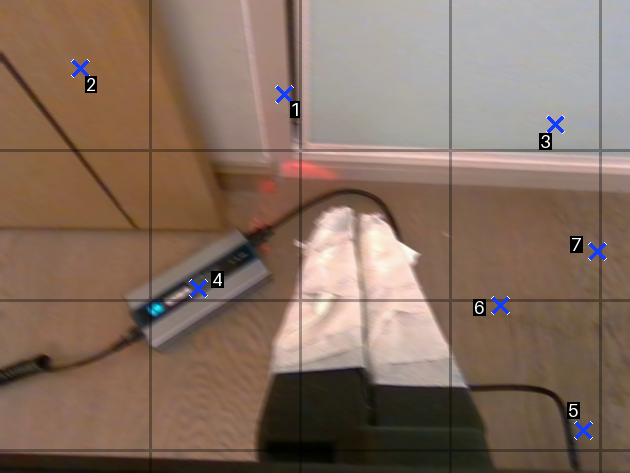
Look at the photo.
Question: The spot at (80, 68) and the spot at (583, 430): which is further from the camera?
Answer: spot at (583, 430)

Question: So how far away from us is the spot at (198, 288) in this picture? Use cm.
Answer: 69.9

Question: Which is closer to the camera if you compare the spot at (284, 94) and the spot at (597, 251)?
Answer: spot at (284, 94)

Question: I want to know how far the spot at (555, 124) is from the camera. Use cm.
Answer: 71.4

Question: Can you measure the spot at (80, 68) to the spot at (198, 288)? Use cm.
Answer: 36.5

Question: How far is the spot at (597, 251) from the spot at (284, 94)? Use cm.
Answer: 62.9

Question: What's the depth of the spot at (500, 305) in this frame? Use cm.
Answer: 74.5

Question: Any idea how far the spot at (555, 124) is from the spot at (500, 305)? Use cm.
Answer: 31.5

